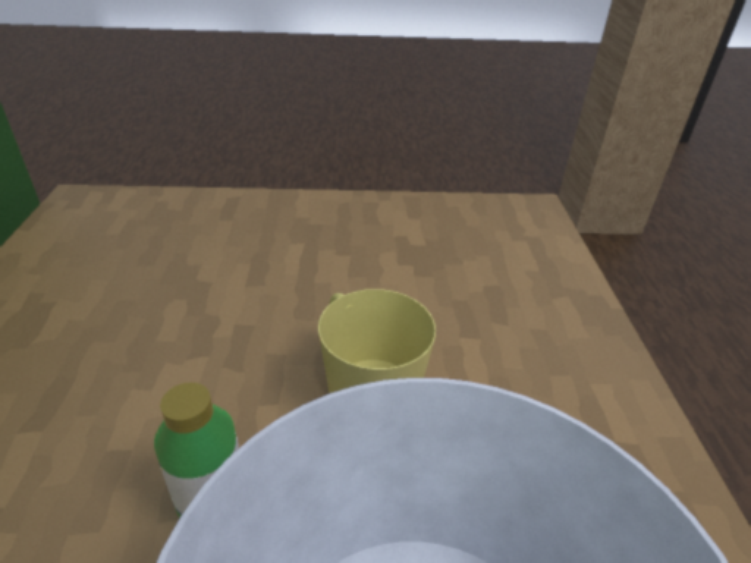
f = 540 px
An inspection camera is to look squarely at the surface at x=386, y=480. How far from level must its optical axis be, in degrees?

10

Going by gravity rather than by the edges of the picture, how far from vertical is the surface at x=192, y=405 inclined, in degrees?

89

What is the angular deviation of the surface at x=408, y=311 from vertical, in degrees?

5

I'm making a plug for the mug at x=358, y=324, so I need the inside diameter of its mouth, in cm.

9.3

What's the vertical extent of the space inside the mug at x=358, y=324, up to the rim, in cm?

8.0

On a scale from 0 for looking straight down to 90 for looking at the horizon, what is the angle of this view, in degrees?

52

